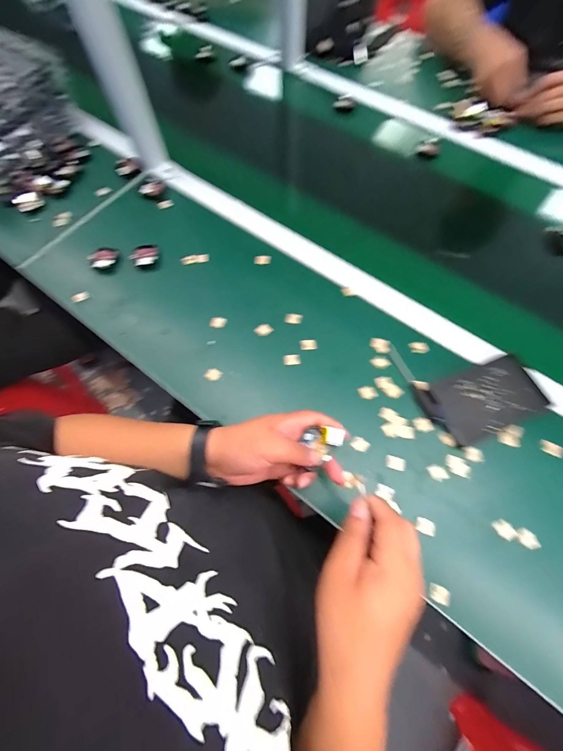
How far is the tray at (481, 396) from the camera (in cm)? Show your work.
Opposite edges: (430, 420), (529, 375)
True size ≈ 14.6 cm
Apparent size = √((529 - 430)² + (420 - 375)²) = 109 px
Focal length ≈ 300 px
Depth = focal length · true size / apparent size = 300 · 14.6 / 109 = 40.2 cm
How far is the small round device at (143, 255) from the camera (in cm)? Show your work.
Opposite edges: (130, 256), (159, 256)
True size ≈ 5.0 cm
Apparent size = 159 - 130 = 29 px
Depth = focal length · true size / apparent size = 300 · 5.0 / 29 = 51.7 cm
